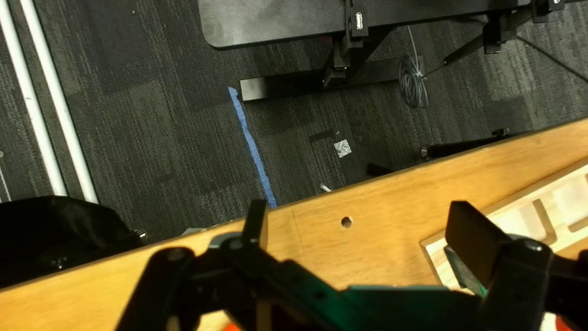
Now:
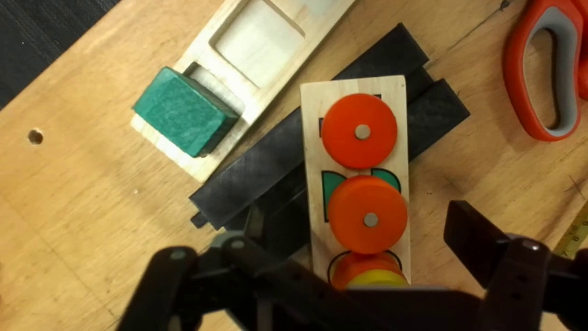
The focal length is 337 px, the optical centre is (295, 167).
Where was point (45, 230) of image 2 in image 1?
hidden
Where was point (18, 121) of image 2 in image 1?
[340, 207]
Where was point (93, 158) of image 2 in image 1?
[378, 252]
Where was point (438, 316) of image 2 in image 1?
on the gripper
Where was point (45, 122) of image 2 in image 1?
[357, 216]
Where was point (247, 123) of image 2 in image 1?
hidden
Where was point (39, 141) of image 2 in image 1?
[348, 226]
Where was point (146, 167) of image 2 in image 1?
[410, 273]
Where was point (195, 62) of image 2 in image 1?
hidden
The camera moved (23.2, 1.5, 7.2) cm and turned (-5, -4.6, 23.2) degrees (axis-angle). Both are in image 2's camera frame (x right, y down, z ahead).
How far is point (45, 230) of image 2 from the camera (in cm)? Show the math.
In image 1: hidden, so can't triangulate
Estimated depth ~ 21.1 cm
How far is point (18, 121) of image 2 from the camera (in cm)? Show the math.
In image 1: (340, 207)
Lens distortion: small
Without the rotation = (340, 207) rotated by (5, 4.6, -23.2) degrees = (373, 152)
Parallax in x = 373 - 18 = 355 px
Pixels from centre = 373 - 295 = 78 px
Depth = (focal length * move right - pixels from centre * move ahead) / parallax = (337 * 23.2 - 78 * 7.2) / 355 = (7818.4 - 561.6) / 355 = 7256.8 / 355 = 20.4 cm
